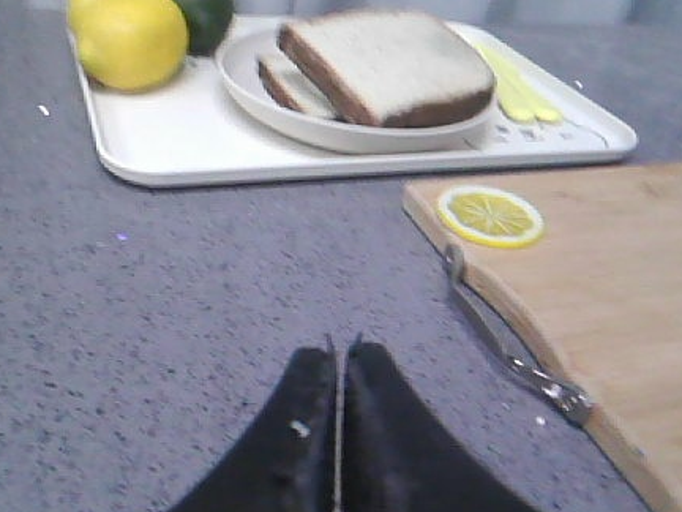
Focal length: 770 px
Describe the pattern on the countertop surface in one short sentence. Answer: The grey countertop is covered in small light and dark speckles.
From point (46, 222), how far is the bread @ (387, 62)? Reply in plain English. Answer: Roughly 24.3 centimeters in a straight line.
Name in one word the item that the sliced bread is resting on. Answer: Plate
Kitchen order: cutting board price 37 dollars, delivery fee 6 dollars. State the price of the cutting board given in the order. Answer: 37 dollars
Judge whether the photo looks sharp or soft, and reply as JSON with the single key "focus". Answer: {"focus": "soft"}
